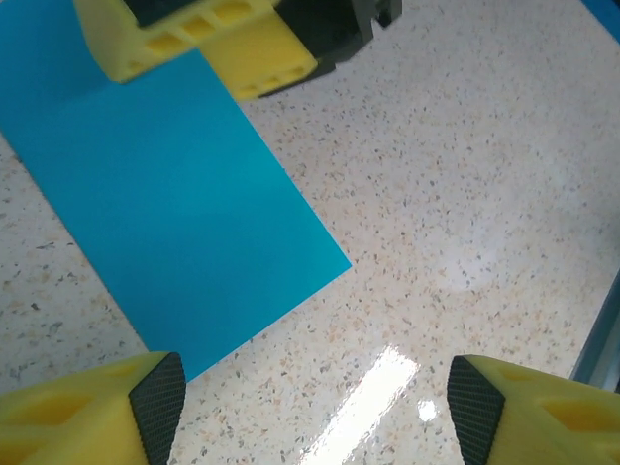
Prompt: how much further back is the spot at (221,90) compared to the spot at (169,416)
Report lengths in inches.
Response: 3.0 in

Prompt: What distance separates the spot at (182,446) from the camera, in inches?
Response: 6.4 in

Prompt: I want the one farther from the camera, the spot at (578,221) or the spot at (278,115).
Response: The spot at (578,221)

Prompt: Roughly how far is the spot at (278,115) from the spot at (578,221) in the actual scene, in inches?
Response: 9.8 in

